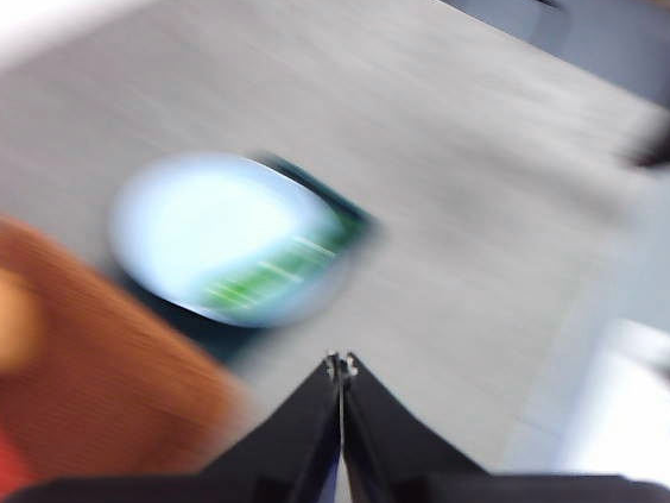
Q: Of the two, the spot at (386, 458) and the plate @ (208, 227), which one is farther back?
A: The plate @ (208, 227)
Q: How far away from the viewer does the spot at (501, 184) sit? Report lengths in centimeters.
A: 69.7 cm
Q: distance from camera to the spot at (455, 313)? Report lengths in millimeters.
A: 562 mm
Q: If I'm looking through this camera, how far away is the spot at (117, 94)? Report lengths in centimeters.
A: 70.3 cm
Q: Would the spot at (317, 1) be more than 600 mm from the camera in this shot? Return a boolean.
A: True
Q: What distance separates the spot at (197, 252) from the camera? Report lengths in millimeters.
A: 563 mm
